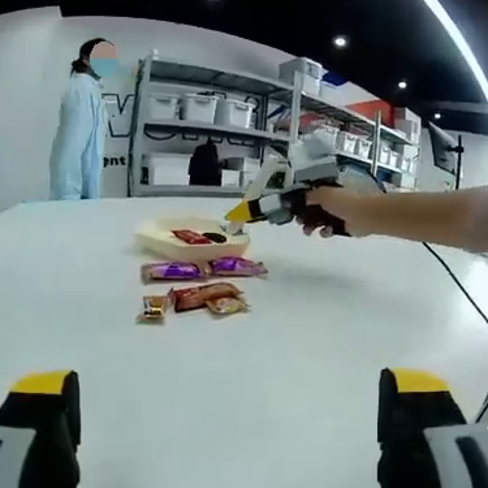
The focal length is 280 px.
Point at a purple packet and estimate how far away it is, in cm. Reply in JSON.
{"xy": [167, 271], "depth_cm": 34.4}
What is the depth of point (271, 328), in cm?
26.3
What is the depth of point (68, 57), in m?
1.913
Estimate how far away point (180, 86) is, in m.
2.572
